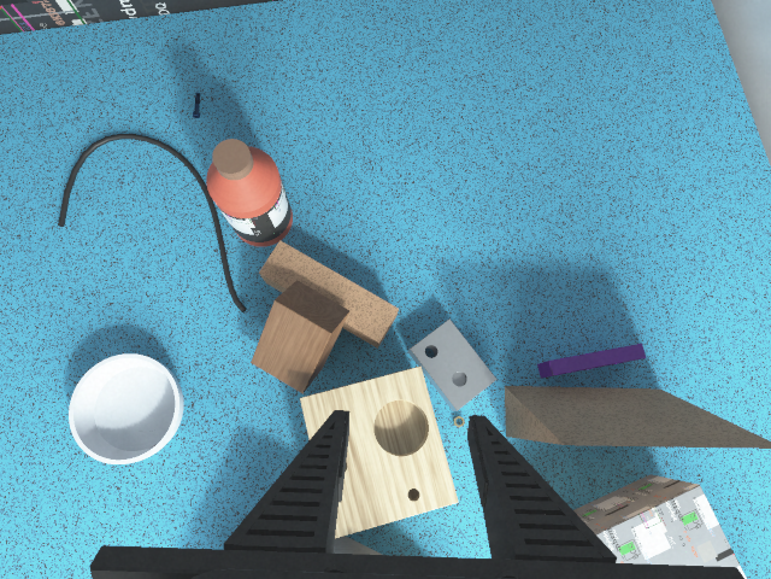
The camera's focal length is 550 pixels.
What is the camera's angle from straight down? 13 degrees.
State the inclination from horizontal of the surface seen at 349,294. 0 degrees.
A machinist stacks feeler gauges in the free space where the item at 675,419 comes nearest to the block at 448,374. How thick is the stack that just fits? 1.4 cm.
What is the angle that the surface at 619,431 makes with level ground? 73 degrees.
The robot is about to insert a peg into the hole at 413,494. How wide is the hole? 1.0 cm.
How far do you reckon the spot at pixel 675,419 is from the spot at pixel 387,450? 24.0 cm.
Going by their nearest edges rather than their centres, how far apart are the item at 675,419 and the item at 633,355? 0.8 cm.
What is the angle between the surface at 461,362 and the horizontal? 0 degrees.
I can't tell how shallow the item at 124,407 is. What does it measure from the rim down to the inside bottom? 2.7 cm.
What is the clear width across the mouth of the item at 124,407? 9.0 cm.
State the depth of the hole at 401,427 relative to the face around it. 2.2 cm.
